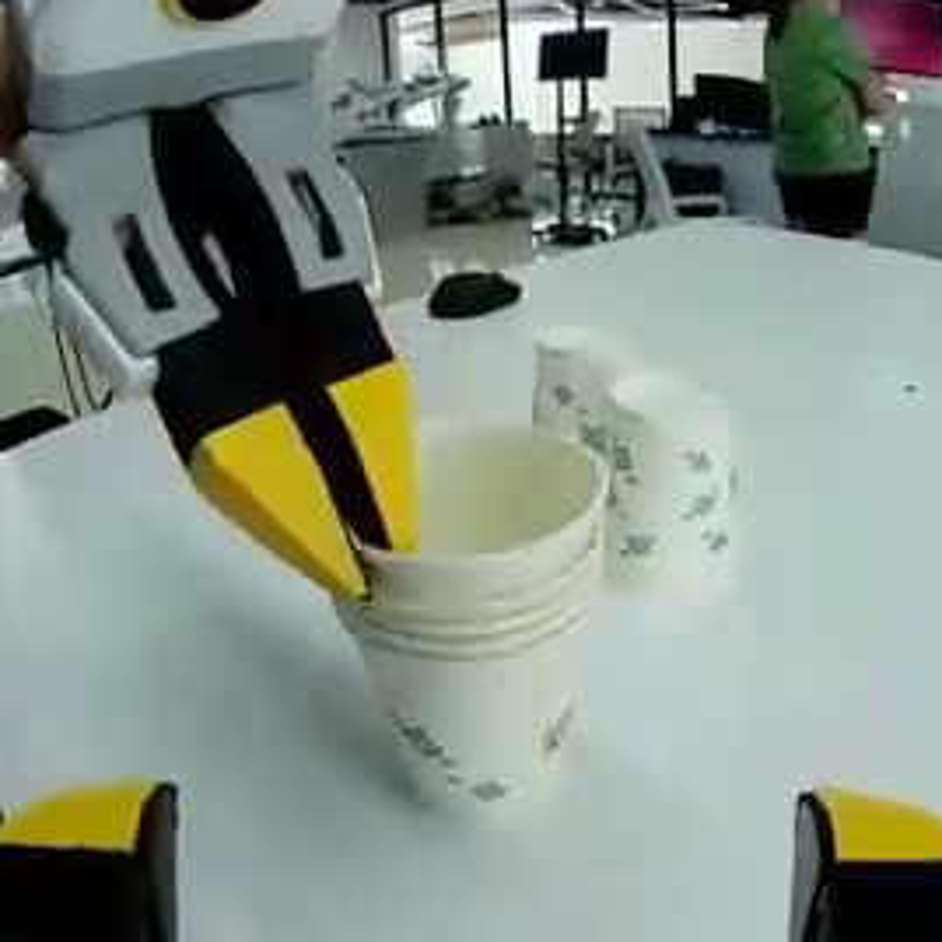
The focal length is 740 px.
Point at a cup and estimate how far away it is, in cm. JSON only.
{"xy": [674, 478], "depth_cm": 29.0}
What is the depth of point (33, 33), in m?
0.119
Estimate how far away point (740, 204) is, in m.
3.988
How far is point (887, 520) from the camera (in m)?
0.350
